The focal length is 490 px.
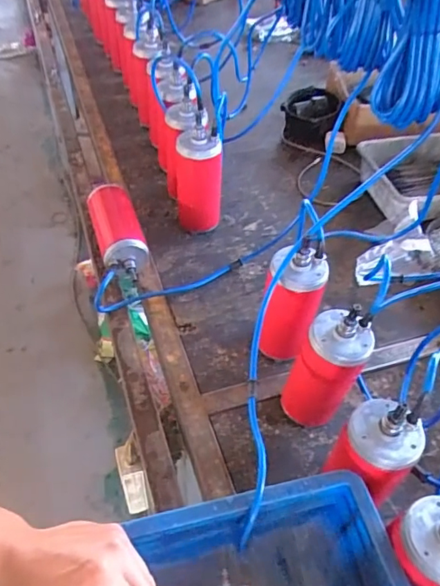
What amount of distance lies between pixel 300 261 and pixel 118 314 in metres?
0.307

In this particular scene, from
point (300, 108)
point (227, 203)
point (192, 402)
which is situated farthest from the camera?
point (300, 108)

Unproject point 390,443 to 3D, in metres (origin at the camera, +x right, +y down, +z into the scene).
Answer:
(0.166, 0.147, 0.473)

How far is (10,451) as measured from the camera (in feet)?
4.706

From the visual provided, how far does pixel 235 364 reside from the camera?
72.9 centimetres

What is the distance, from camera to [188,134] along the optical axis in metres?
0.815

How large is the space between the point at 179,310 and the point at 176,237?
0.599 ft

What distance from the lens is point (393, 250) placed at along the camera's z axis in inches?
33.54

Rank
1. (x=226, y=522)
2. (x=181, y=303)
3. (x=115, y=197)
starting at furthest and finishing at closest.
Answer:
1. (x=115, y=197)
2. (x=181, y=303)
3. (x=226, y=522)

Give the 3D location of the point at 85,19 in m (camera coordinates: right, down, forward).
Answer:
(-0.337, -0.679, 1.283)

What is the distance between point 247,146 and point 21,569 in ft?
3.014

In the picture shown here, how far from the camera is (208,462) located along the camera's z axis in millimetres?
627

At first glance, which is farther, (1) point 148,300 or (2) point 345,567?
(1) point 148,300

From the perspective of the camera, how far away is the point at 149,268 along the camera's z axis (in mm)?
834

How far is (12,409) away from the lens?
1.520 m

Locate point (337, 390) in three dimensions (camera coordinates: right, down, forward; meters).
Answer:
(0.146, 0.122, 0.612)

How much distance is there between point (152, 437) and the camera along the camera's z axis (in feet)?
2.142

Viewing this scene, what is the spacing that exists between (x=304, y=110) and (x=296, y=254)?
1.939 feet

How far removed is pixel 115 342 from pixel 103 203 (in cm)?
27.3

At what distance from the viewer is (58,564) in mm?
345

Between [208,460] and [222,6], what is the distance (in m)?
1.475

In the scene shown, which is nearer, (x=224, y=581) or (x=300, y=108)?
(x=224, y=581)

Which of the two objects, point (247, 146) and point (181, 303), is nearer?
point (181, 303)
